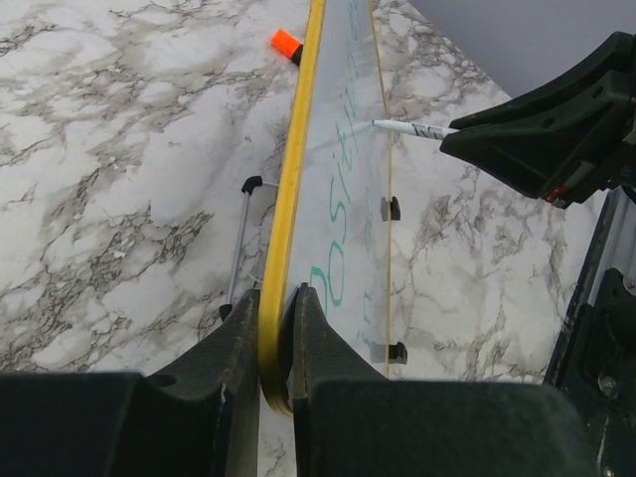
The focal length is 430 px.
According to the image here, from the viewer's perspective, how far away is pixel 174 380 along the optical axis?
0.072m

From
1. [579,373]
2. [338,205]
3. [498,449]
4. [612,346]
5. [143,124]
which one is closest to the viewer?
[498,449]

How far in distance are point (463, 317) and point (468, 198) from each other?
0.557 feet

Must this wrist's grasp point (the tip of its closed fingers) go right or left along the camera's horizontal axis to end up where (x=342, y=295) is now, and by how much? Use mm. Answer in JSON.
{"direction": "right", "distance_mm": 25}

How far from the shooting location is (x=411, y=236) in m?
0.495

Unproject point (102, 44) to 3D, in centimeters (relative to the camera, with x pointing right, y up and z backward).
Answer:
(-22.3, 20.1, -43.4)

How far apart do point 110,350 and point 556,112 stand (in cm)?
34.9

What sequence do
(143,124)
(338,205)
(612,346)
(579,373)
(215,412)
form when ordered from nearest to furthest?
(215,412) < (338,205) < (143,124) < (579,373) < (612,346)

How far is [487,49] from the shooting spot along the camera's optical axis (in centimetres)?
73.8

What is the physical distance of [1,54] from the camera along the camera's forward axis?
383 mm

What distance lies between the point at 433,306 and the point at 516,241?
183mm

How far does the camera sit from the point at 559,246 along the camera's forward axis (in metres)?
0.601

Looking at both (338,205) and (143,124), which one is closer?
(338,205)

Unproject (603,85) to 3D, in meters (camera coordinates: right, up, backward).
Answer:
(0.161, 0.086, -0.248)

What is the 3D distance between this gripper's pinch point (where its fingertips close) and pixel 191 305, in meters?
0.229

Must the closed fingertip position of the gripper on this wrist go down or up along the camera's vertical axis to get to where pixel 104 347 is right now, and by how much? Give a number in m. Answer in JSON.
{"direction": "down", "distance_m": 0.061}

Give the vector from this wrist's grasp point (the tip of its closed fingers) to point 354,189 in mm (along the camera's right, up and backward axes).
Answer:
(34, 49, -104)

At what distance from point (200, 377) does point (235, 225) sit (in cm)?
33.8

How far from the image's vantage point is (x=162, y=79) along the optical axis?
445 mm

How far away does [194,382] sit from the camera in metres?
0.072

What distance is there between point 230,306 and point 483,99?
1.779ft

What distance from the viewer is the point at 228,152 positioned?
17.29 inches

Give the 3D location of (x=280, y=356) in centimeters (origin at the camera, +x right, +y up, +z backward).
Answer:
(-1.1, -3.3, -11.9)

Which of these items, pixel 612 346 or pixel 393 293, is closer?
pixel 393 293

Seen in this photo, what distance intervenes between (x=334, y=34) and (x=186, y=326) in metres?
0.246

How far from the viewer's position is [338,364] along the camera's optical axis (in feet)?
0.279

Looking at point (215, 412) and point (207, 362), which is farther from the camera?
point (207, 362)
